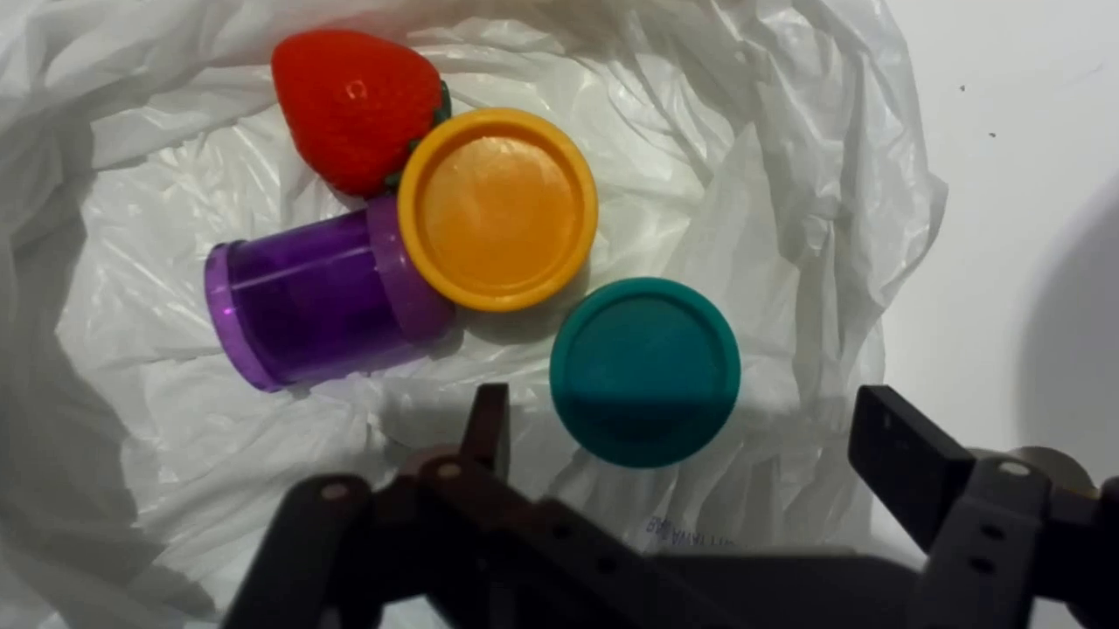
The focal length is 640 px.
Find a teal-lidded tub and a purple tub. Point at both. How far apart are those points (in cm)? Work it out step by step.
Teal-lidded tub: at (645, 372), depth ≈ 17.4 cm
Purple tub: at (323, 292), depth ≈ 17.8 cm
Difference in the image plane ≈ 9.1 cm
Depth difference = 17.8 - 17.4 = 0.4 cm
Straight-line distance = √(difference in the image plane² + depth difference²) = √(9.1² + 0.4²) = 9.1 cm
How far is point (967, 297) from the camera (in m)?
0.23
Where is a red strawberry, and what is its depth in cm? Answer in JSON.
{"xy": [353, 109], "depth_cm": 17.2}
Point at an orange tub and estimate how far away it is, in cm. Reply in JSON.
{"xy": [498, 210], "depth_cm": 16.8}
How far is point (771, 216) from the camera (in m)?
0.19
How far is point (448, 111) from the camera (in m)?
0.19
